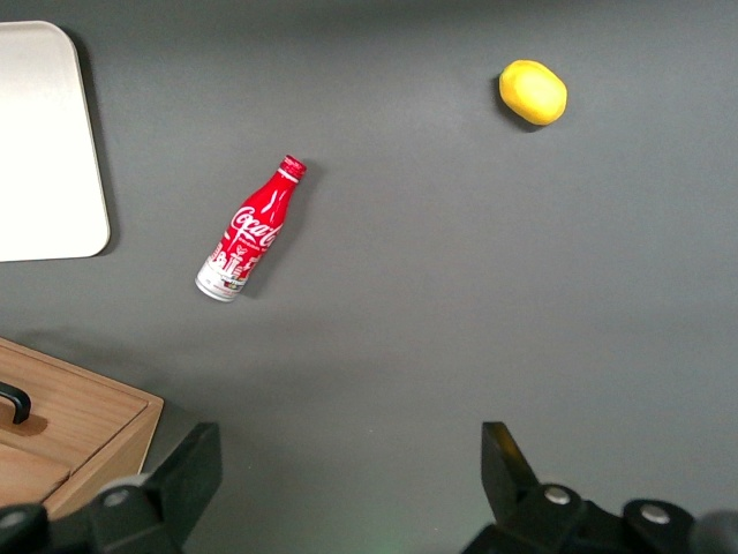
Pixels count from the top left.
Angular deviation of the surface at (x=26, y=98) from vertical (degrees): 89
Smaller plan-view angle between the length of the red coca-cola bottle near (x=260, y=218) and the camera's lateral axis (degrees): 53
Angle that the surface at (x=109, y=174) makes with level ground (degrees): 0
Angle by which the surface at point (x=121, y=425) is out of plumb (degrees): 0
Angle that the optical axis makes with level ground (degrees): 78
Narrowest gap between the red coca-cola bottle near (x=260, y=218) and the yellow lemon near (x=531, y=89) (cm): 23.6
